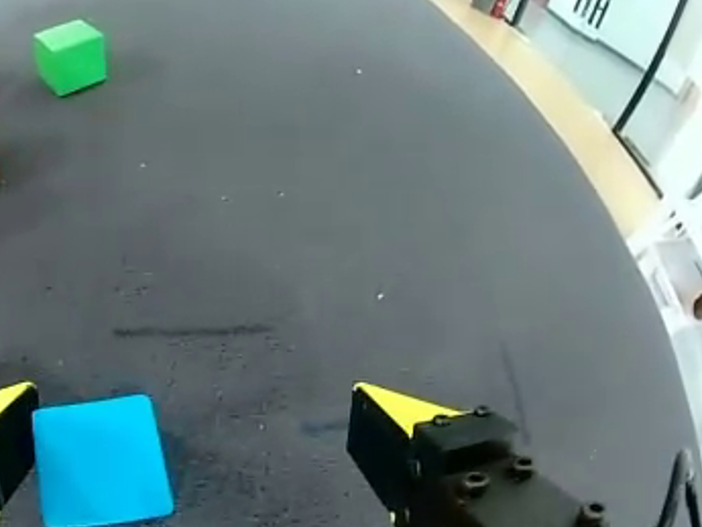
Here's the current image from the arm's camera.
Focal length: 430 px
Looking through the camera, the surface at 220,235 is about 0.160 m away.
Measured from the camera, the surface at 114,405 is 0.085 m away.
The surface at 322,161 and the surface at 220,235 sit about 0.070 m from each other.
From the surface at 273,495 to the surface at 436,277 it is 0.111 m.
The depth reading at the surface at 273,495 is 0.114 m.
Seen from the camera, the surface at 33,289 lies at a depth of 0.118 m.
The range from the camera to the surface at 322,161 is 0.205 m.
